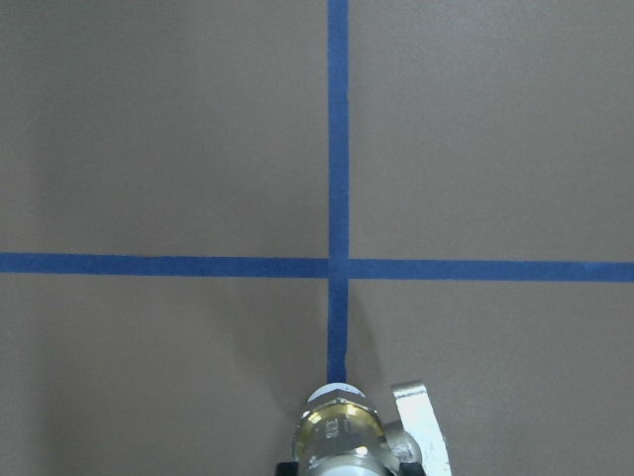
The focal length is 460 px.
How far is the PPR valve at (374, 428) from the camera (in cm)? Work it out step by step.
Actual size ≈ 5.8 cm
Opposite edges: (297, 428), (439, 428)
Apparent size = 439 - 297 = 142 px
Distance from the camera = focal length × actual size / apparent size = 460 × 5.8 / 142 = 18.8 cm
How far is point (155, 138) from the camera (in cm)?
22.6
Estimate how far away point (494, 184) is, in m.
0.227
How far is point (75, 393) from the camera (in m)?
0.233
